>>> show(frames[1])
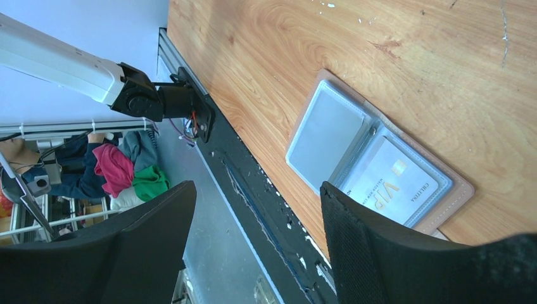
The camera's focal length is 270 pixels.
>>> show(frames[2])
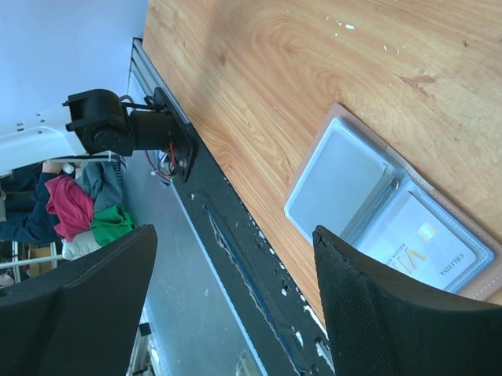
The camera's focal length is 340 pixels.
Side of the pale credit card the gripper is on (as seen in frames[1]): left
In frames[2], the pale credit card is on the right.
